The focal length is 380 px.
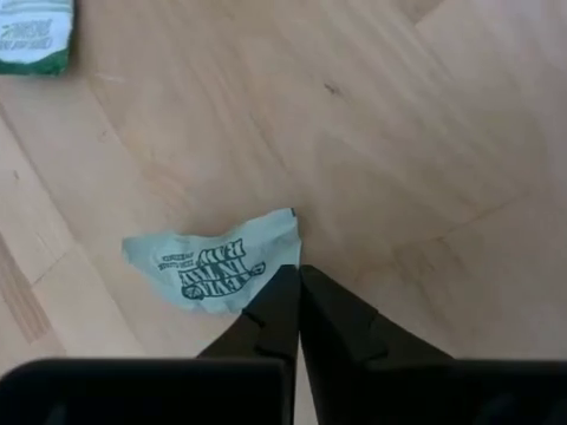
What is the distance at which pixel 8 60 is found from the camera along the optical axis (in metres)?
0.138

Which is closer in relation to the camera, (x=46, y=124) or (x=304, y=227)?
(x=304, y=227)

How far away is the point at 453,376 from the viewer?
0.036 metres

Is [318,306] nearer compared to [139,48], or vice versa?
[318,306]

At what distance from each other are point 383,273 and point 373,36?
6.0 cm

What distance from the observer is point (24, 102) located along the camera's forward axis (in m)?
0.150

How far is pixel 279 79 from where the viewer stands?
106mm

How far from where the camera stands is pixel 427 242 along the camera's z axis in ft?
0.323

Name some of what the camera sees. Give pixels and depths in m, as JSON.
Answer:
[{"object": "green-and-white Stevia packet", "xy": [215, 266], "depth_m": 0.118}]

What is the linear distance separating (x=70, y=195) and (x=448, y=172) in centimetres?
13.8

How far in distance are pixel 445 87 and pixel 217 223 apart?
2.93 inches

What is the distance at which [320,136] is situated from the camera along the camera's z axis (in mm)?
104

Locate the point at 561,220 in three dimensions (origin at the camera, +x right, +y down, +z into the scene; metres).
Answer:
(0.060, 0.002, 0.086)

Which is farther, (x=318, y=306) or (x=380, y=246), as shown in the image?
(x=380, y=246)

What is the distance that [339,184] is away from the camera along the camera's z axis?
0.343 feet

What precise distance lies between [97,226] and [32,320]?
0.076 metres

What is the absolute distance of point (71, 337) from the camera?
168mm

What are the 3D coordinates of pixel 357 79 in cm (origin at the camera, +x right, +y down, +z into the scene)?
(1.8, -3.3, 9.8)
